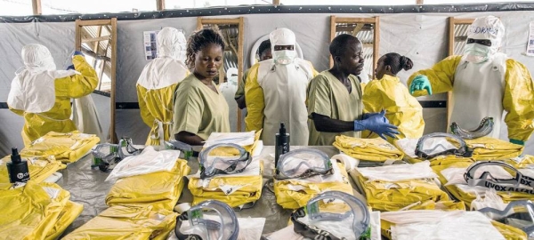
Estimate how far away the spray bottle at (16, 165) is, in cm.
133.4
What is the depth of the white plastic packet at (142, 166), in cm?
150.8
